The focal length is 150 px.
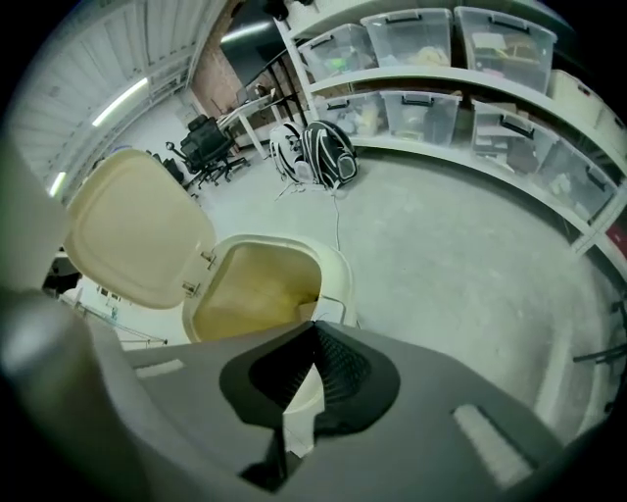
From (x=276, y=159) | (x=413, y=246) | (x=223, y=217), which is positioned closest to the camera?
(x=413, y=246)

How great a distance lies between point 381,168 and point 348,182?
10.75 inches

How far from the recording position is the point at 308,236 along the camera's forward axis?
2.495 feet

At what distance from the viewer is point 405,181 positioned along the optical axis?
757 millimetres

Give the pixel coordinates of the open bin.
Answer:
(333, 267)

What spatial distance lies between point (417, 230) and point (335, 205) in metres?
0.454

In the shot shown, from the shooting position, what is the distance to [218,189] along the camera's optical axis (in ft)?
6.091

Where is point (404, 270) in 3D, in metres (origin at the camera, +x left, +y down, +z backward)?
(-0.339, 0.079, -0.515)

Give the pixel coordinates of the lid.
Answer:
(136, 230)

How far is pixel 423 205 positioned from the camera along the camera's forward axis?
633mm

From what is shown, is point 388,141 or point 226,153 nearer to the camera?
point 388,141

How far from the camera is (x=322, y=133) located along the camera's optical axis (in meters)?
0.650

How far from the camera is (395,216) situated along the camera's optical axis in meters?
0.656

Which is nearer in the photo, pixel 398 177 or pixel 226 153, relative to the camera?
pixel 398 177

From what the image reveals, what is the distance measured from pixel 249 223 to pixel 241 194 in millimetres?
604

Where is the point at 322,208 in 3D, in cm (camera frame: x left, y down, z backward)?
(-4.2, -24.0, -84.5)

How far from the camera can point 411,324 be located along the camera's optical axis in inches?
16.16

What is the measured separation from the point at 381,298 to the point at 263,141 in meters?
3.409

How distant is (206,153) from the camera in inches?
70.91
